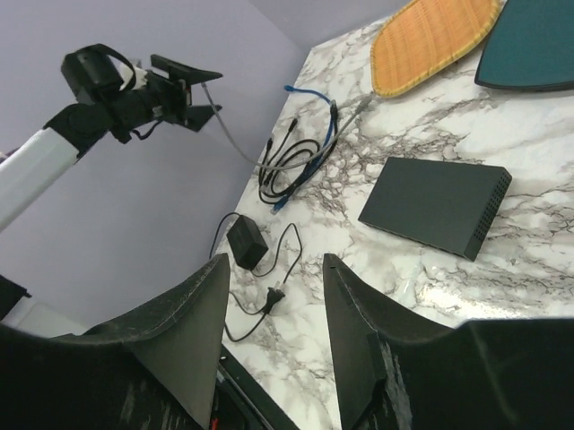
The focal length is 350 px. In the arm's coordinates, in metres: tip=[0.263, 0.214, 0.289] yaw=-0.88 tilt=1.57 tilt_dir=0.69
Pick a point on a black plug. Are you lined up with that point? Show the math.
Black plug: at (275, 295)
Where the gripper would land if lowered straight down: (517, 382)
Error right in the picture ≈ -0.285 m
Error up in the picture ≈ 0.187 m
Picture right, in the arm's axes = (cos(yaw), sin(yaw)) = (cos(-0.88), sin(-0.88)) = (0.637, -0.771)
Picture up, in the arm's axes = (-sin(yaw), cos(yaw)) = (0.771, 0.637)
Move = error right × picture right + error up × picture up = -0.285 × (0.637, -0.771) + 0.187 × (0.771, 0.637) = (-0.037, 0.339) m
New position = tip + move = (0.263, 0.214) + (-0.037, 0.339) = (0.226, 0.553) m
Distance to move = √((-0.037)² + 0.339²) = 0.341 m
Lined up (within 0.02 m)? 0.341 ≥ 0.02, so no
